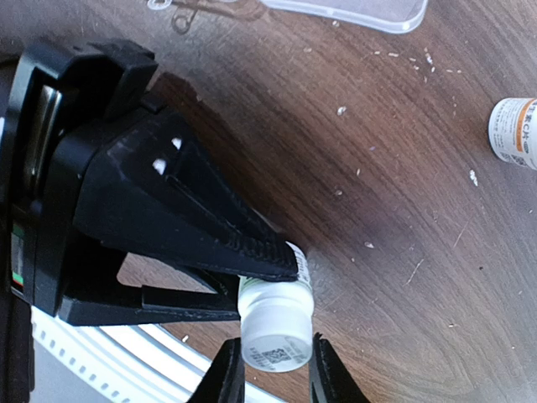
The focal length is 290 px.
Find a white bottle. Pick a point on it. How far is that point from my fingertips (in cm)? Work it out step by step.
Where the fingertips would meet: at (277, 352), depth ≈ 9.2 cm
White bottle: at (274, 310), depth ≈ 8.9 cm
Forward = object depth - fingertip depth = 8.9 - 9.2 = -0.3 cm
Right of the fingertips ≈ -0.1 cm
Down from the fingertips ≈ -1.8 cm
Straight-line distance = √(forward² + right² + down²) = √((-0.3)² + (-0.1)² + (-1.8)²) = 1.8 cm
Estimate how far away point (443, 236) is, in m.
0.128
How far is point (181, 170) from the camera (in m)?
0.102
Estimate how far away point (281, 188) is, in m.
0.125
